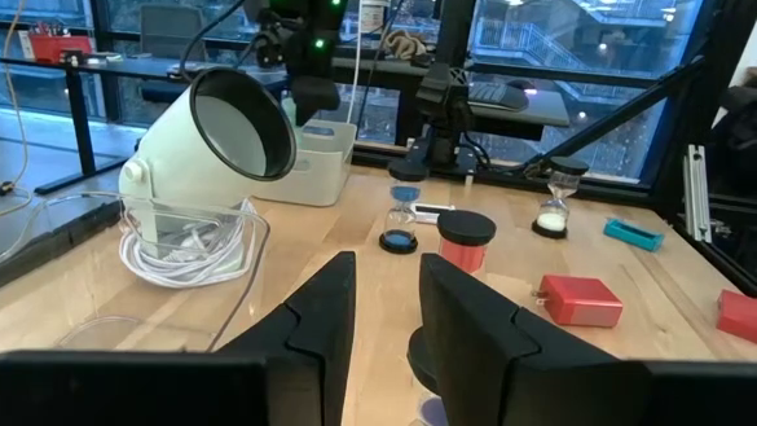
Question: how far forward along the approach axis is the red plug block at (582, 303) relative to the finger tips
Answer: 22.2cm.

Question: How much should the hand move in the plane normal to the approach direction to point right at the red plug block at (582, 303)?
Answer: It's 20.0cm to the right and 16.1cm down in the gripper's frame.

